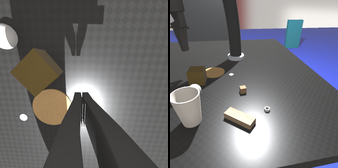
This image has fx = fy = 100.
Given 9.6 cm, is the coaster at pixel x=51, y=106 nearer the camera than that? Write 1 for yes and 0 for no.
Answer:
0
What is the depth value of the ball at pixel x=3, y=36 (cm)?
Answer:
Roughly 15.1 cm from the viewpoint.
Quick one: the cube at pixel x=36, y=71 or the point at x=46, y=144, which is farther out from the camera?
Answer:
The point at x=46, y=144.
